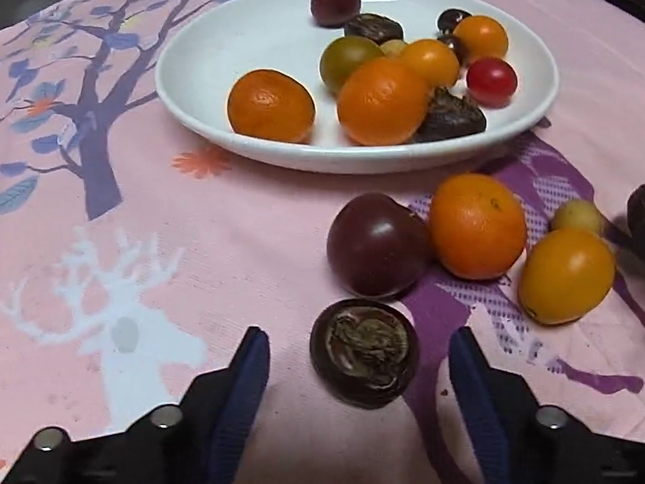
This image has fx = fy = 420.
In which direction, leftward or rightward from the camera, would a sideways sweep of the orange @ x=474, y=218 bring it into contact with the dark shrivelled fruit @ x=365, y=346?

leftward

Pick the item nearer the photo's right edge: the orange @ x=474, y=218 or the dark shrivelled fruit @ x=365, y=346?

the orange

